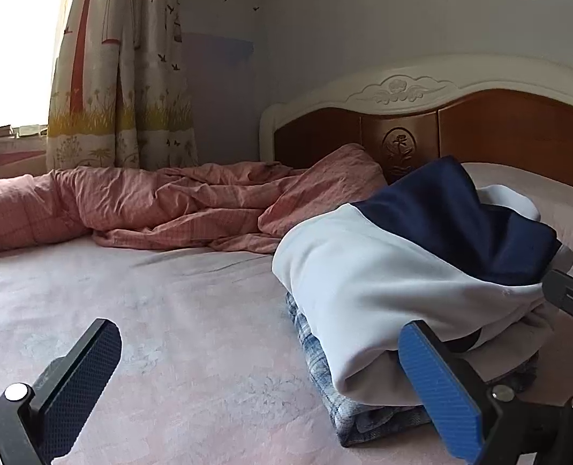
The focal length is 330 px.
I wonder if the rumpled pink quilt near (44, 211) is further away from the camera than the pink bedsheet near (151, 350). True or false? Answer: true
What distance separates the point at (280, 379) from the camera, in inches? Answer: ~10.7 in
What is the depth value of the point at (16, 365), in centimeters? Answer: ~23.9 cm
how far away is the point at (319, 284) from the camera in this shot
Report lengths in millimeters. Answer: ~221 mm
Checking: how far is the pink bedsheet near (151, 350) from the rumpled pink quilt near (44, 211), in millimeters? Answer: ~690 mm
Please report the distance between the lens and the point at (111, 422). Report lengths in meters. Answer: ~0.195 m
